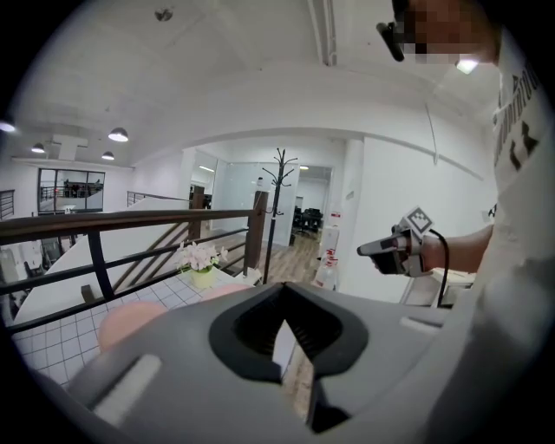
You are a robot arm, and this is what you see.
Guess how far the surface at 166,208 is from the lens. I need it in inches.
67.1 in
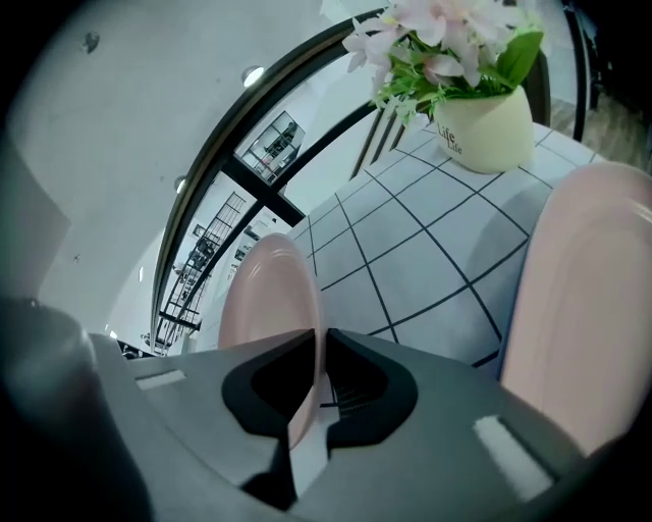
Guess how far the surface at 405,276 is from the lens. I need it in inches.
4.9 in
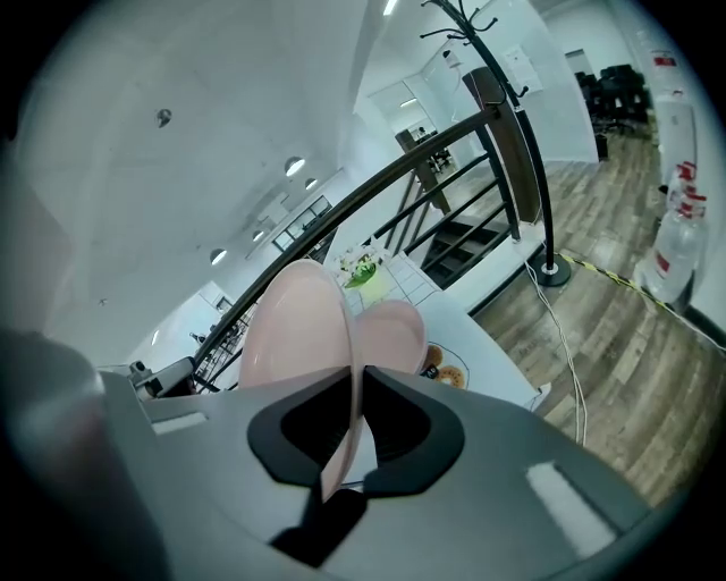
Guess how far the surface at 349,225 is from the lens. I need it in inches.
85.5 in
